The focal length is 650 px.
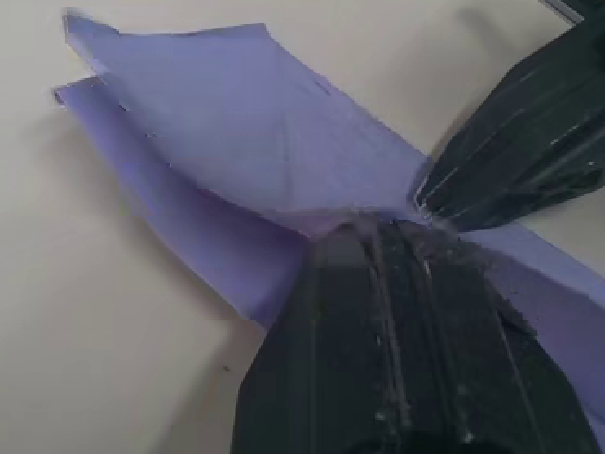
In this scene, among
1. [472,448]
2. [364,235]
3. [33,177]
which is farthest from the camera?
[33,177]

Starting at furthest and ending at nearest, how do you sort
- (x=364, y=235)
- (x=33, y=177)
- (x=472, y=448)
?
(x=33, y=177)
(x=364, y=235)
(x=472, y=448)

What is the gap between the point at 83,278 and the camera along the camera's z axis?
109 mm

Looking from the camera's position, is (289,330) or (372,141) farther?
(372,141)

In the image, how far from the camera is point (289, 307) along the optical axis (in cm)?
7.4

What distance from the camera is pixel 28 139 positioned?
123 millimetres

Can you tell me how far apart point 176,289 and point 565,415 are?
6.8 centimetres

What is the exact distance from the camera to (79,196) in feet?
0.386

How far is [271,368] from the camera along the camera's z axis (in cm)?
6.9

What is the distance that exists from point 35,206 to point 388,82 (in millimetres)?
91

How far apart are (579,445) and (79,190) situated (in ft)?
0.305

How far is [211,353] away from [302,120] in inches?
2.08

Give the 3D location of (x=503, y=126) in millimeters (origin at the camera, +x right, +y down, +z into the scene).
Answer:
(40, -20, 125)

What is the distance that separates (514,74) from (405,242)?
0.234 ft

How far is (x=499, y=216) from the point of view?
0.122m

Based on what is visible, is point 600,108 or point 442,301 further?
point 600,108

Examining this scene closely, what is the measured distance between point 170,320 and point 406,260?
4.8 centimetres

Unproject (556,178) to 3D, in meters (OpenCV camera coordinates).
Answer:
(0.047, -0.009, 0.118)

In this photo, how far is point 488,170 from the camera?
121 millimetres

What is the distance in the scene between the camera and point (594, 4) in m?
0.148

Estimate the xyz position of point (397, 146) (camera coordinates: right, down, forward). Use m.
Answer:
(0.021, -0.018, 0.142)

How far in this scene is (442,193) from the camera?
12.2 cm

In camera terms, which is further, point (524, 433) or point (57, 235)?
point (57, 235)
